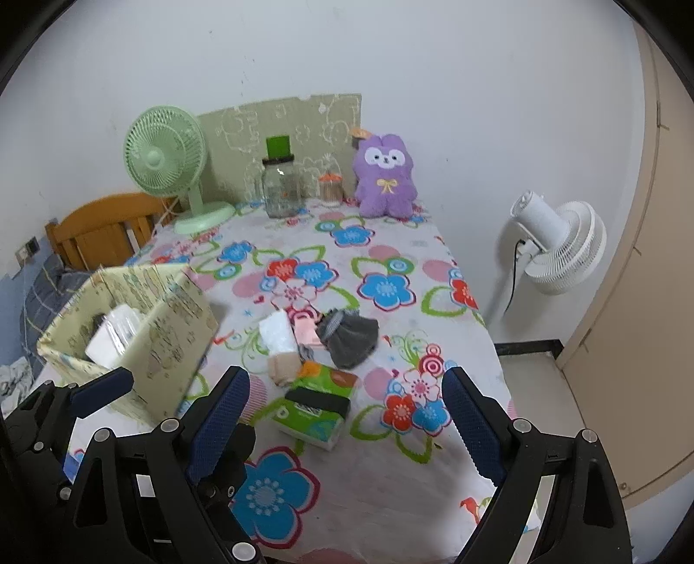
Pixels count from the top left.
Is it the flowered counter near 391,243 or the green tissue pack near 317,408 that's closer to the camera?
the green tissue pack
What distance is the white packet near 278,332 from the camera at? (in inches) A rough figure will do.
About 11in.
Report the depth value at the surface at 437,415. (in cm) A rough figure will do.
Estimated at 22cm.
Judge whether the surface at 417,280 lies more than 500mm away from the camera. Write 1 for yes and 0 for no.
0
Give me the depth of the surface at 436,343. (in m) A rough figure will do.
It's 0.29m away.
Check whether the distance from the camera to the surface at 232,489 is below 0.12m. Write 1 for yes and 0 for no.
1
